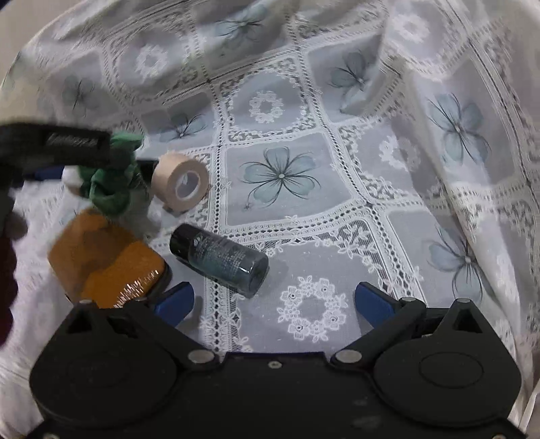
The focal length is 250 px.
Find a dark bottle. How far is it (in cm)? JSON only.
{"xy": [240, 267], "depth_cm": 15.0}
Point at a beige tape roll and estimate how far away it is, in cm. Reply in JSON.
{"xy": [181, 180], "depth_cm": 20.0}
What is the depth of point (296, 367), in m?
0.053
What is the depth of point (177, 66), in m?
0.249
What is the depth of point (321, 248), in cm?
17.6
